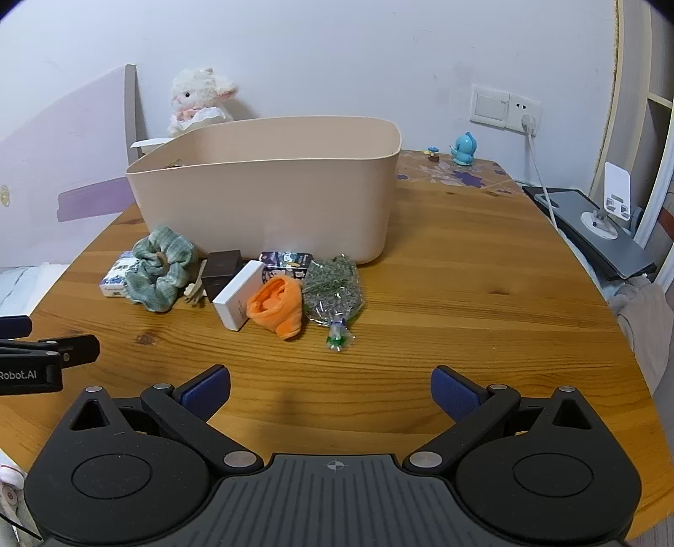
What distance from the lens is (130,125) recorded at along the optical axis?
57.4cm

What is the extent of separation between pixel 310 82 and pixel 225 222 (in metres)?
0.485

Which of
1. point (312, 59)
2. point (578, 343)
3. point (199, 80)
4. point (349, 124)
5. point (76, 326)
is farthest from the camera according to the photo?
point (312, 59)

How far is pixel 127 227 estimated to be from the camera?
1.403 ft

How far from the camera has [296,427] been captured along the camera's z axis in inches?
7.92

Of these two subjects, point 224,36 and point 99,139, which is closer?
point 224,36

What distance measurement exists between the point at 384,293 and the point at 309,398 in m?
0.128

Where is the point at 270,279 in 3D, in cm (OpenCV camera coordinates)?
(-6.0, -1.5, 27.7)

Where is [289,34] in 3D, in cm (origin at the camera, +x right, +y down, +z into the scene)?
(-10.2, -55.6, 49.0)

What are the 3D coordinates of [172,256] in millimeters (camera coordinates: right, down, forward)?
(-166, -40, 286)

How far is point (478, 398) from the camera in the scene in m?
0.093

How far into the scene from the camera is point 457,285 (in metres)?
0.307

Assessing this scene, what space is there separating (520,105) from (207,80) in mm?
686

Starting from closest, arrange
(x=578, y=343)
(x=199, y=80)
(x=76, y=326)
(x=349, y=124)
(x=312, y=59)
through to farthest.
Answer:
(x=578, y=343), (x=76, y=326), (x=349, y=124), (x=199, y=80), (x=312, y=59)

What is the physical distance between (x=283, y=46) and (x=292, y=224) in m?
0.526

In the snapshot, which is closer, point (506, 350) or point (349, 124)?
point (506, 350)

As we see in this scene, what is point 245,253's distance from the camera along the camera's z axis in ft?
1.039

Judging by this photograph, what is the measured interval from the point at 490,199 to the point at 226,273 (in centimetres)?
43.5

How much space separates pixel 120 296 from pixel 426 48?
27.82 inches

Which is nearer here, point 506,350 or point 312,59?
point 506,350

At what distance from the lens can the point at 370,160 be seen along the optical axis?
0.238 m

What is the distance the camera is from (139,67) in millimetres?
514

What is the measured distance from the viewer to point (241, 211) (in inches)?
10.95
